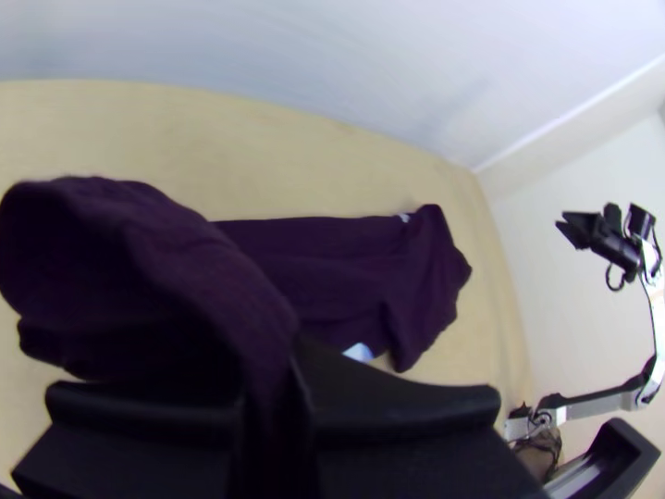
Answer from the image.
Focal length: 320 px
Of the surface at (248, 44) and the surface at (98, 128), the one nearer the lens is the surface at (98, 128).
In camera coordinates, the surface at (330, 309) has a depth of 33.5 cm.
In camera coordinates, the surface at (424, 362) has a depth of 43.7 cm.
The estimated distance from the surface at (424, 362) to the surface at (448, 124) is 63.6 cm.
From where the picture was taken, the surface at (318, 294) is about 33.2 cm away.
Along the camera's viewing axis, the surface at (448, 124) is 78.8 cm out.
